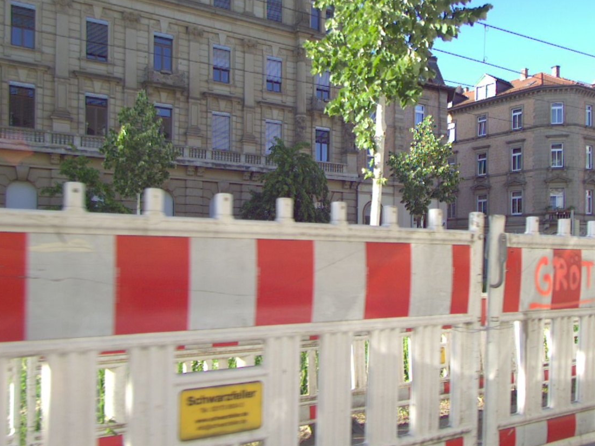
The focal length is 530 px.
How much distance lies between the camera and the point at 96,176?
2183 cm

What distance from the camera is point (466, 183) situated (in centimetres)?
5254

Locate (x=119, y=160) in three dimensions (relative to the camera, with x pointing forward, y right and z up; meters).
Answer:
(13.79, -4.58, 1.54)

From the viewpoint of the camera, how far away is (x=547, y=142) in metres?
47.0

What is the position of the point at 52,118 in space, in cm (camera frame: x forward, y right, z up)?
(2601, -1188, 483)

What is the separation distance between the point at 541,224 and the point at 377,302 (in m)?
49.5

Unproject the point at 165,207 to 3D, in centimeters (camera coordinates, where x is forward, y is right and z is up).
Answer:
(2894, -713, 79)

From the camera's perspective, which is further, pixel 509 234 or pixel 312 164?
pixel 509 234

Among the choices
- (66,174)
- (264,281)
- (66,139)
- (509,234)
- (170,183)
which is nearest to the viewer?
(264,281)

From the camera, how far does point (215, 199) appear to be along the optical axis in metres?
30.4

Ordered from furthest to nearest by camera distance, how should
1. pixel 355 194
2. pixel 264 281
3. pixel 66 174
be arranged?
pixel 355 194 → pixel 66 174 → pixel 264 281

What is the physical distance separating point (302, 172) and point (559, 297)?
24712mm

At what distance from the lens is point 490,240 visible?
50177mm

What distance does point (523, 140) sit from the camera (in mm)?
48087

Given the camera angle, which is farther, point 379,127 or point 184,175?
point 184,175

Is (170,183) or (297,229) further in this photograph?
(170,183)

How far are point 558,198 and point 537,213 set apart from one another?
215 centimetres

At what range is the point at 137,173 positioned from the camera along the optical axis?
13.4 meters

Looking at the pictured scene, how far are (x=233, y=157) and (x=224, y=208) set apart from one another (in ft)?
9.42

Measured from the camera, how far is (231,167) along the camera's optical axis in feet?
100

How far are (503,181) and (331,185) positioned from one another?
22.8m

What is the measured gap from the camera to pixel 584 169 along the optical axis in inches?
1870

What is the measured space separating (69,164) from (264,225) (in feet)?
40.7
